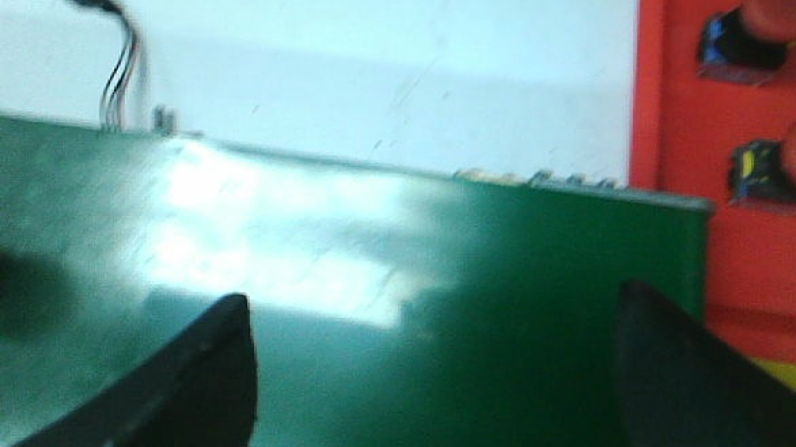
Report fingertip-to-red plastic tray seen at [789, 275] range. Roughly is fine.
29 cm
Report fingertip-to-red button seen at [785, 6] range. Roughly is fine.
26 cm
